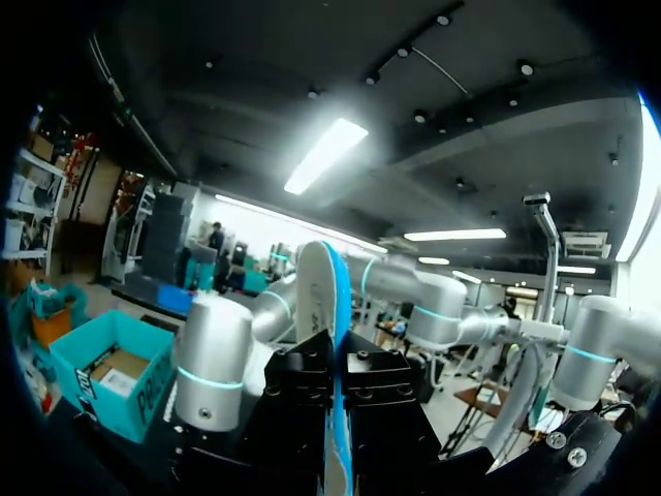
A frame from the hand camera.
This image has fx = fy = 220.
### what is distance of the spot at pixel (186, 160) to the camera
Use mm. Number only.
3768

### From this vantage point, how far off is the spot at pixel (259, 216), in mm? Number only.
4403

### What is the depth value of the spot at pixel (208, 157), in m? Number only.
3.740

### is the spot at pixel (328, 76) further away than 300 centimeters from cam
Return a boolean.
false

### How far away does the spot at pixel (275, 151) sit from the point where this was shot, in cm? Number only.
318.9

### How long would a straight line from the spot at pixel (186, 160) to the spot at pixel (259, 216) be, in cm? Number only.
230.5

